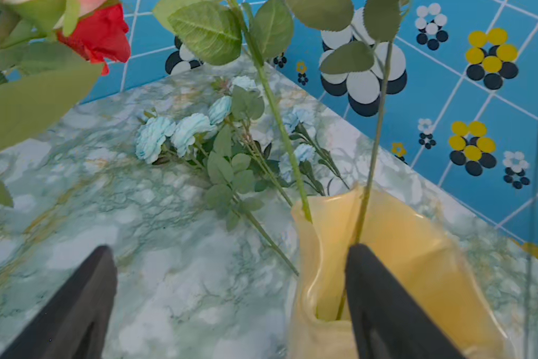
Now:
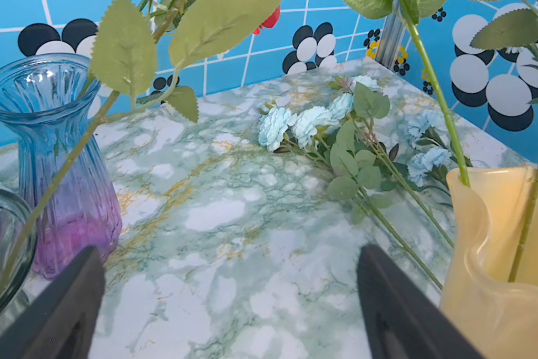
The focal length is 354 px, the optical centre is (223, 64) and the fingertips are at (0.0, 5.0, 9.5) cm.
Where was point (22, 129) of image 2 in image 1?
out of view
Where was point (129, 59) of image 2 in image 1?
out of view
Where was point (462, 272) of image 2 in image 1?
[298, 311]
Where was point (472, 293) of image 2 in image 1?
[305, 333]
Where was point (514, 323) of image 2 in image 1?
out of view
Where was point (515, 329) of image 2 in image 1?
out of view
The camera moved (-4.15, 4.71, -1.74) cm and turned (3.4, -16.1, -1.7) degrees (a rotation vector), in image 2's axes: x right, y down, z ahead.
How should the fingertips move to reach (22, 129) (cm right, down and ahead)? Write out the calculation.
Match in image 1: out of view, so can't triangulate
Estimated depth ≈ 29.9 cm
Right of the camera ≈ -17.1 cm
Down from the camera ≈ 5.2 cm
From the fingertips = (right, down, depth) − fingertips = (-17.1, 5.2, 29.9) − (0.0, 5.0, 9.5) = (-17.1, 0.2, 20.4) cm
Between the fingers? no
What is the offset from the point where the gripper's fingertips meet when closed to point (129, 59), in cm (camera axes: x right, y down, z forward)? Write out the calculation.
Match in image 1: out of view, so can't triangulate
Estimated depth ≈ 16.7 cm
Right of the camera = (x − centre x) × depth / focal length = (129 − 223) × 16.7 / 354 = -4.4 cm
Down from the camera = (y − centre y) × depth / focal length = (59 − 64) × 16.7 / 354 = -0.2 cm
From the fingertips = (right, down, depth) − fingertips = (-4.4, -0.2, 16.7) − (0.0, 5.0, 9.5) = (-4.4, -5.2, 7.2) cm
Between the fingers? no
